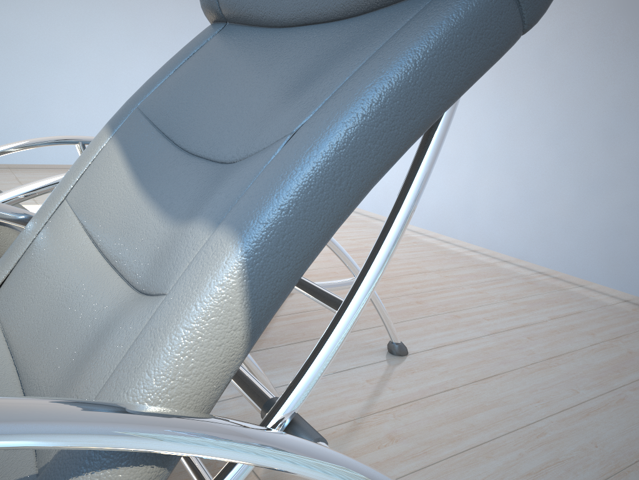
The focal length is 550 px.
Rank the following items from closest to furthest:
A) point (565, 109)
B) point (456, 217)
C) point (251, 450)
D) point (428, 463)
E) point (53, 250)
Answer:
point (251, 450), point (53, 250), point (428, 463), point (565, 109), point (456, 217)

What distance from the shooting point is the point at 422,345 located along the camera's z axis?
208 centimetres

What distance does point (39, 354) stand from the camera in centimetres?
74

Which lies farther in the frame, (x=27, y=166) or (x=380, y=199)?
(x=27, y=166)

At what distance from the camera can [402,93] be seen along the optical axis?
51cm

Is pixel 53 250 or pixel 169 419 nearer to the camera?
pixel 169 419

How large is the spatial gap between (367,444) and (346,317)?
3.22 ft

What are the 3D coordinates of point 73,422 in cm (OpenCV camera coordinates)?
(-16, 12, 37)

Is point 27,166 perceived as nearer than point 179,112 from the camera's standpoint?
No

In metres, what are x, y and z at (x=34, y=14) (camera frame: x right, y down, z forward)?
(-2.70, -2.13, 5.25)

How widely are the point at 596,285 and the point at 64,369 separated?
2.92 metres

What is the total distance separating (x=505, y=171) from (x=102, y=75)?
14.1 feet

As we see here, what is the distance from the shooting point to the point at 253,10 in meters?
0.94

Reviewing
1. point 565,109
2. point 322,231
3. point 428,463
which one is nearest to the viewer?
point 322,231

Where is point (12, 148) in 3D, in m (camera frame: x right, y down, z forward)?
(-1.01, -0.30, 1.82)

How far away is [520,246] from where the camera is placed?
3.34 m

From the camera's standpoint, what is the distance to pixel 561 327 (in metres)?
2.38

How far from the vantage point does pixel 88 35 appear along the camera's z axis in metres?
5.54

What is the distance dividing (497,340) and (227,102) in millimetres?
1719

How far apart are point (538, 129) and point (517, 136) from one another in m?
0.14

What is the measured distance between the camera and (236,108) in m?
0.78

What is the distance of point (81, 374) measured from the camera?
573mm

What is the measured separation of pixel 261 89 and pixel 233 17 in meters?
0.32
